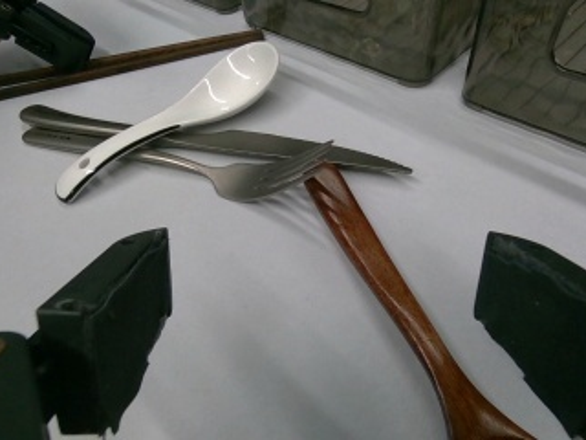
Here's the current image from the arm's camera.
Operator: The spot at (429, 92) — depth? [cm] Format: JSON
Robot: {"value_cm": 21.1}
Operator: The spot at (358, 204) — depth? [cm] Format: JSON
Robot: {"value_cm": 16.6}
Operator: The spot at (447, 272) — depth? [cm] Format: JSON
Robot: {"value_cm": 14.4}
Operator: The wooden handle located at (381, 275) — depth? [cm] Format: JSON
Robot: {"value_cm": 14.1}
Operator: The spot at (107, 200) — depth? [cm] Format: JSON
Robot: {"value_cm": 18.8}
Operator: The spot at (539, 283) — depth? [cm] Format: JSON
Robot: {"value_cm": 7.3}
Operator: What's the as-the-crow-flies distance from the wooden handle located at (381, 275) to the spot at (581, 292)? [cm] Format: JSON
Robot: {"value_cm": 7.8}
